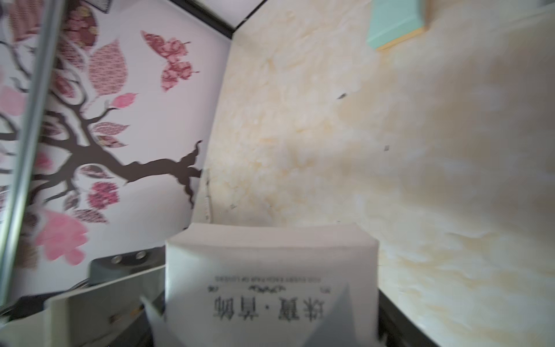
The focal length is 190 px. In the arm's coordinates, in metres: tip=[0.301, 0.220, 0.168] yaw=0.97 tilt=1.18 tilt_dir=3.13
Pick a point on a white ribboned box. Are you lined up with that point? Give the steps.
White ribboned box: at (257, 288)
Spot straight below the gripper: (406, 269)
Gap right in the picture ≈ 0.024 m (measured in the arm's xy plane; from this camera angle, the point appears left of the landing spot)
Gap up in the picture ≈ 0.000 m
Picture right, in the arm's axes = (cos(yaw), sin(yaw)) = (cos(0.97), sin(0.97)) = (0.565, 0.825)
Picture up, in the arm's axes = (-sin(yaw), cos(yaw)) = (-0.825, 0.565)
Move = gap right × picture right + gap up × picture up = 0.024 × (0.565, 0.825) + 0.000 × (-0.825, 0.565) = (0.014, 0.020) m
New position = tip + move = (0.301, 0.220) + (0.014, 0.020) = (0.315, 0.240) m
Distance to move = √(0.014² + 0.020²) = 0.024 m
Lined up (within 0.02 m)? 0.024 ≥ 0.02, so no
